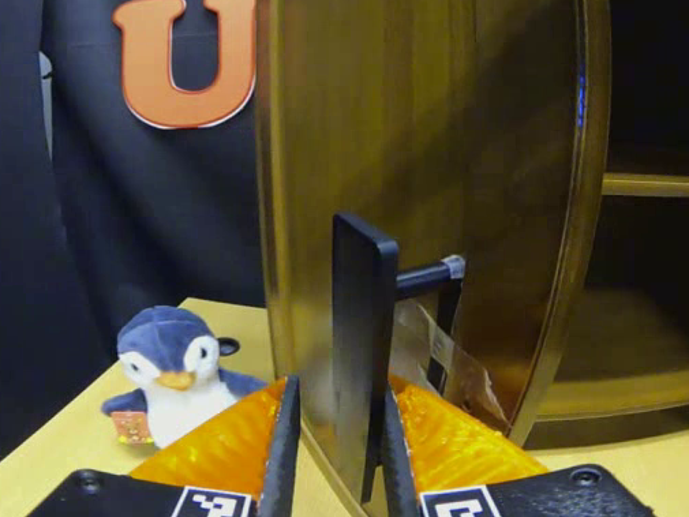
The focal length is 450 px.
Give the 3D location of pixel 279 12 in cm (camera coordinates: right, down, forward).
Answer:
(-4.7, -19.3, 25.8)

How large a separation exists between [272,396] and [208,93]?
68.3 centimetres

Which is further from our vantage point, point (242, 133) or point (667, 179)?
point (242, 133)

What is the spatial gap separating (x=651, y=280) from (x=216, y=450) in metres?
0.75

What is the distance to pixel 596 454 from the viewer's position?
434 millimetres

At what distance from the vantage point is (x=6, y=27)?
47.7 cm

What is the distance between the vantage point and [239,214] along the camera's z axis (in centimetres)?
77.1

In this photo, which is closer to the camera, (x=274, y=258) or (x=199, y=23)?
(x=274, y=258)

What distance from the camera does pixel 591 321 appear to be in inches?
22.01

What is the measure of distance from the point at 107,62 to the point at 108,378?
24.48 inches

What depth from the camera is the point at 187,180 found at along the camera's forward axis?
29.31 inches

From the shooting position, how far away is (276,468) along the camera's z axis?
0.295 feet

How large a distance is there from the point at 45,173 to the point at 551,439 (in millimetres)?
914

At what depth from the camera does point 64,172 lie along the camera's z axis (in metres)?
0.72

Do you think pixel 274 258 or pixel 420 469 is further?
pixel 274 258

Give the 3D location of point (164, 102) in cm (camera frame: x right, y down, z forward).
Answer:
(-32.3, -30.1, 67.8)

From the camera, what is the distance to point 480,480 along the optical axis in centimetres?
8.1
